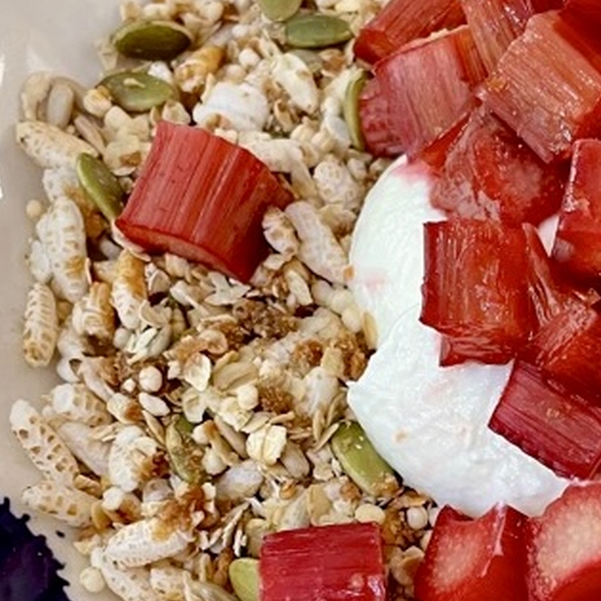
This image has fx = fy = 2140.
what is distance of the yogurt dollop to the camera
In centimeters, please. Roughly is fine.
Approx. 31 cm.
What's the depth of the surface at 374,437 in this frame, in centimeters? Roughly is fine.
Approx. 32 cm.
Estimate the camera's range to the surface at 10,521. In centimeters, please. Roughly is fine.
Approx. 31 cm.
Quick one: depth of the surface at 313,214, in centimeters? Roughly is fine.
Approx. 33 cm.
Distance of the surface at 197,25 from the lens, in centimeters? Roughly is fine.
Approx. 35 cm.
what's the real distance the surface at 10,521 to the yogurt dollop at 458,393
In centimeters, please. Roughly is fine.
Approx. 7 cm.
